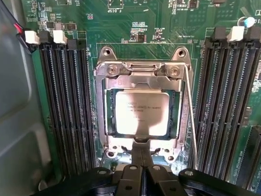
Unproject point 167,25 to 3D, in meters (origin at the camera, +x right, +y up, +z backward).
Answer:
(0.027, 0.052, -0.137)

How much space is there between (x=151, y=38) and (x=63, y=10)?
2.71 inches

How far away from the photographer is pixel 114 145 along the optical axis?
0.170m

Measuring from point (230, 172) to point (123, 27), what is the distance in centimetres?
16.0

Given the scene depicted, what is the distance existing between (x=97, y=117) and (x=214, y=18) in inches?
4.66

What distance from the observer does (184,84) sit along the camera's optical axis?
0.149m

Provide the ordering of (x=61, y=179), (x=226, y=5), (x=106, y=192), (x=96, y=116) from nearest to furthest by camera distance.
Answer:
(x=106, y=192) → (x=226, y=5) → (x=96, y=116) → (x=61, y=179)

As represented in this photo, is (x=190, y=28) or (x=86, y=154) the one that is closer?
(x=190, y=28)

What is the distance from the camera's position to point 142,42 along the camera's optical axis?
0.143 meters

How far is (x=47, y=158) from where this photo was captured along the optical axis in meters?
0.189

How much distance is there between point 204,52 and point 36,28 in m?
0.130

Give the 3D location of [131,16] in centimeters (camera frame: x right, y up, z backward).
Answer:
(0.1, 5.8, -13.7)

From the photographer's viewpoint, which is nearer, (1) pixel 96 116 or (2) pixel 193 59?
(2) pixel 193 59

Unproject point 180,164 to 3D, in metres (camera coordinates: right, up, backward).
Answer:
(0.047, -0.063, -0.178)

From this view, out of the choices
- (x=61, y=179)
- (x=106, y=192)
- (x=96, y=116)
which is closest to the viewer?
(x=106, y=192)

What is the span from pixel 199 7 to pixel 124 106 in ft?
0.290

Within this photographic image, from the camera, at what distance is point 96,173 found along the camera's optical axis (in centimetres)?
10.3

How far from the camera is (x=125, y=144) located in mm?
167

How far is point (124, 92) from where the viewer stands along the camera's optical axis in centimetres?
14.9

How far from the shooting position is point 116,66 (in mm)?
145

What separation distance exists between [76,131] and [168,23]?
0.120m

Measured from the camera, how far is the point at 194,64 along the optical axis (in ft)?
0.473

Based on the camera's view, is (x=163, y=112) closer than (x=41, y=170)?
Yes
